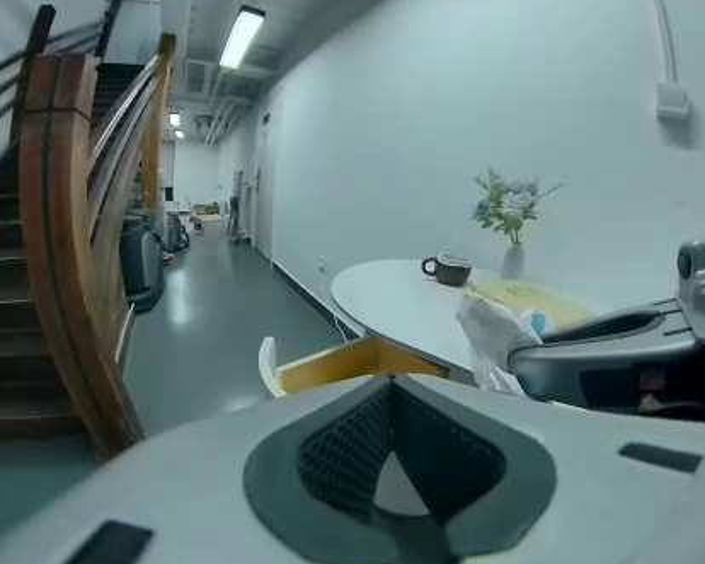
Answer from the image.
<question>Could you estimate how far the spot at (414, 89) is from the camera (inches)?</question>
<answer>around 37.7 in</answer>
<question>In the actual world, the tissue at (487, 328) is how far from the spot at (349, 50) (inches)?</question>
<answer>around 77.1 in</answer>
<question>Depth-wise, the spot at (319, 319) or the tissue at (487, 328): which comes first?</question>
<answer>the tissue at (487, 328)</answer>
<question>State how much farther from the camera the spot at (349, 50) is than the spot at (464, 433). In inches, please.</question>
<answer>around 49.4 in</answer>
<question>Would you say the spot at (433, 150) or the spot at (286, 224) is farther from the camera?</question>
<answer>the spot at (286, 224)</answer>
<question>What's the depth to the spot at (249, 167) (inches)?</question>
<answer>around 141.3 in</answer>
